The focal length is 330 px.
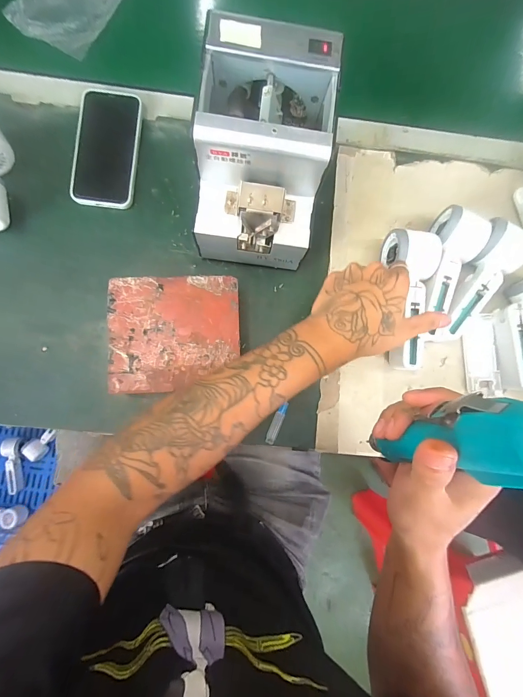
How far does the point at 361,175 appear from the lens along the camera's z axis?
44.2 cm

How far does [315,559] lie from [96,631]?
1.08 m

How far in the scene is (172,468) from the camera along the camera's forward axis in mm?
271

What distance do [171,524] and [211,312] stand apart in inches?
12.83

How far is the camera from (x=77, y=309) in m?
0.40

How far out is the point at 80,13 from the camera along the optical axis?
0.45m

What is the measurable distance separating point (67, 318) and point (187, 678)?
35.9cm

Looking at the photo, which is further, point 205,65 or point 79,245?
point 79,245

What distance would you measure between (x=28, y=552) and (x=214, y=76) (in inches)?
16.55

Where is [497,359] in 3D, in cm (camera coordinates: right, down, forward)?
(30.0, 1.4, 41.9)

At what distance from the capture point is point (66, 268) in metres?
0.40

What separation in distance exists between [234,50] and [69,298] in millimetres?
311

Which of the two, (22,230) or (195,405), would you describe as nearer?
(195,405)

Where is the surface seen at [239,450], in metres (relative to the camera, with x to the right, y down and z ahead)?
(-0.039, 0.178, 0.572)

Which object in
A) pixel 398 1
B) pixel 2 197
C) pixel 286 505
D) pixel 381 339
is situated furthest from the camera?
pixel 398 1

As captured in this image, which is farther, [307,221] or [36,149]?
[36,149]

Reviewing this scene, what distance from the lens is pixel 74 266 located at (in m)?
0.40

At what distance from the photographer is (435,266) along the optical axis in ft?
1.29

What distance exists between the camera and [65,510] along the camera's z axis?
0.774 ft

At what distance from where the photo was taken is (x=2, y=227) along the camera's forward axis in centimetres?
39.0

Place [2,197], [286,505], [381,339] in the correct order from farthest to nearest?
[286,505], [2,197], [381,339]

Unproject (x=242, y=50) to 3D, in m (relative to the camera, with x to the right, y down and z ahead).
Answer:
(-0.017, -0.266, 0.293)

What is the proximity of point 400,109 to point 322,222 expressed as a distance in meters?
0.84
